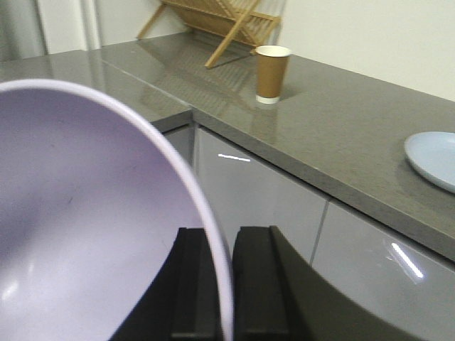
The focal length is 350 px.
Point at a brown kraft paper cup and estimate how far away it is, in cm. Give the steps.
Pixel: (272, 57)
Endpoints: (273, 45), (273, 102)
Size in the image = 102 - 45 = 57 px
True size ≈ 14.9 cm
Depth = focal length × true size / size in the image = 350 × 14.9 / 57 = 91.5 cm
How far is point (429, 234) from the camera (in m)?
0.577
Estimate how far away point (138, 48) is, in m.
1.310
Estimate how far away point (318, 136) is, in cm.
80.3
